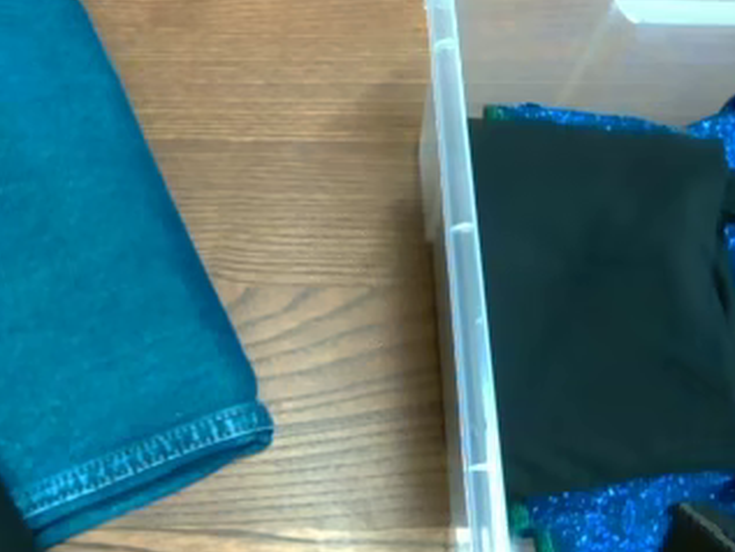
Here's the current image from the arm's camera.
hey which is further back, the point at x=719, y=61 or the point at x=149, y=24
The point at x=149, y=24
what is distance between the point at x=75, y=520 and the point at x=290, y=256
About 0.166 meters
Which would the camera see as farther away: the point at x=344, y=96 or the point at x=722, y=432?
The point at x=344, y=96
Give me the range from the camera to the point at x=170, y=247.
About 0.343 meters
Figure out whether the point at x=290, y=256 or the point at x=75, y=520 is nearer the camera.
The point at x=75, y=520
